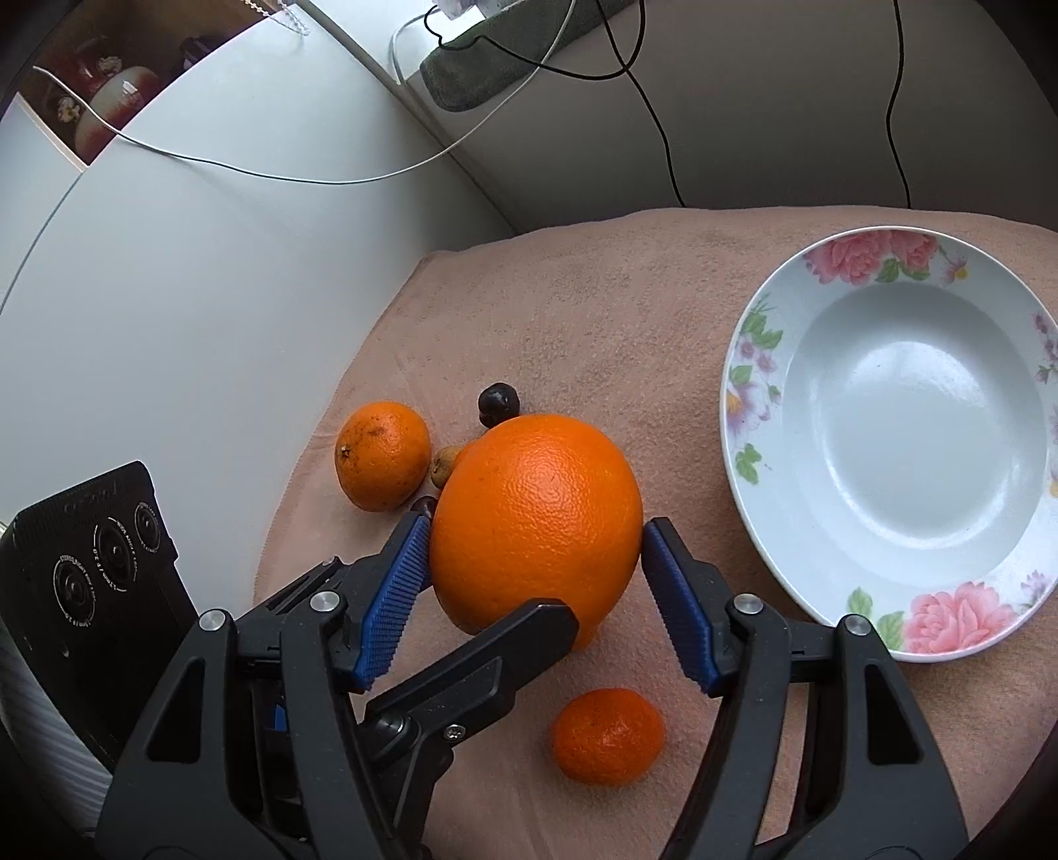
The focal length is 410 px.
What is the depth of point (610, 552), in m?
0.099
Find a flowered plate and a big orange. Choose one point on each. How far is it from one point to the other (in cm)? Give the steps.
Flowered plate: at (824, 431), depth ≈ 13.4 cm
Big orange: at (541, 506), depth ≈ 9.8 cm
Gap in the image plane ≈ 11.7 cm
Depth gap = 13.4 - 9.8 = 3.6 cm
Straight-line distance = √(gap in the image plane² + depth gap²) = √(11.7² + 3.6²) = 12.2 cm
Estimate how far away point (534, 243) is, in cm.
32.9
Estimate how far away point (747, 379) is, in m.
0.143
